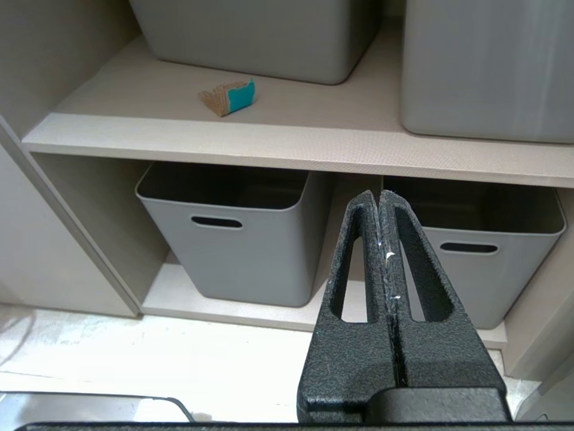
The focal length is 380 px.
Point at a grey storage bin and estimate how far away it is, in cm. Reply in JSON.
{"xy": [238, 216], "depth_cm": 56.4}
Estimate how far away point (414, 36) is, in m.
0.388
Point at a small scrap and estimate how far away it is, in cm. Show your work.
Pixel: (231, 96)
Opposite edges: (206, 106), (255, 89)
Size in the image = √((255 − 206)² + (106 − 89)²) = 52 px
Real size ≈ 7.4 cm
Distance = focal length × real size / size in the image = 380 × 7.4 / 52 = 54.1 cm
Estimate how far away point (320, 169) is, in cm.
46.0
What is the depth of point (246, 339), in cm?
76.8
